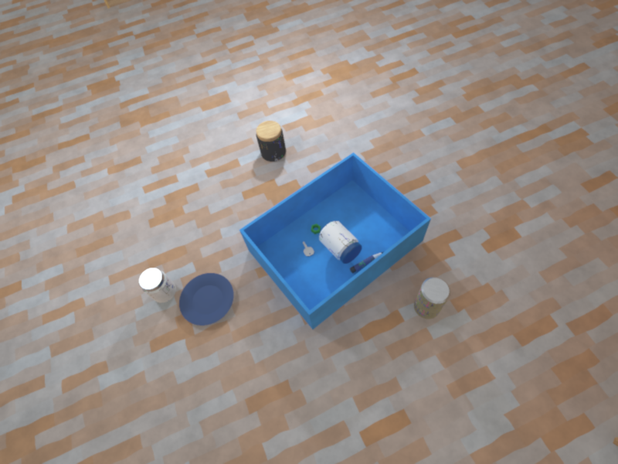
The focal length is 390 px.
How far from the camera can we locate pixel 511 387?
2.961ft

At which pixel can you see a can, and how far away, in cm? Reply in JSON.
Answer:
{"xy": [432, 298], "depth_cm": 89.7}

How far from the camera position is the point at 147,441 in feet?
2.964

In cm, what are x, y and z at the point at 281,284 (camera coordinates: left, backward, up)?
(6.9, -97.8, -13.1)

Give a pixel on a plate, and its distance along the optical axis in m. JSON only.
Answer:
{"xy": [206, 298], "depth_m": 1.065}

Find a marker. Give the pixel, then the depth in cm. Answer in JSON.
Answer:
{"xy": [364, 263], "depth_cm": 106.6}

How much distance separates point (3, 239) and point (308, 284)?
0.974 meters

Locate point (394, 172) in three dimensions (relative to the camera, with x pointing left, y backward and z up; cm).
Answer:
(-27.0, -123.6, 18.7)

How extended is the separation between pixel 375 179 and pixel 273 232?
1.085 feet

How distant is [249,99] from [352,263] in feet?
2.523

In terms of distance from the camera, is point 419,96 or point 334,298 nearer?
point 334,298

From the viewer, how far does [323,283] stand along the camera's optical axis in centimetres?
106.3

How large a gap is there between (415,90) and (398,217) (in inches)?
22.36

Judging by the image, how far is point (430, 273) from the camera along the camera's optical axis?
41.62 inches

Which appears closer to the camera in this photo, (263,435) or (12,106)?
(263,435)

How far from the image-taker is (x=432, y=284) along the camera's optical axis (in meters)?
0.914

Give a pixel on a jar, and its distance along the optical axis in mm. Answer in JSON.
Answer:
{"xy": [157, 284], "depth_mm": 996}

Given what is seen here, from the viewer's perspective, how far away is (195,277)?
108.8 cm

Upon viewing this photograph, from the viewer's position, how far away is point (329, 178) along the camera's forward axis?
113.2cm

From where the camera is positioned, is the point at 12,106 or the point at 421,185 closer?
the point at 421,185

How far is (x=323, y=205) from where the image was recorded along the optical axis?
119.1 cm
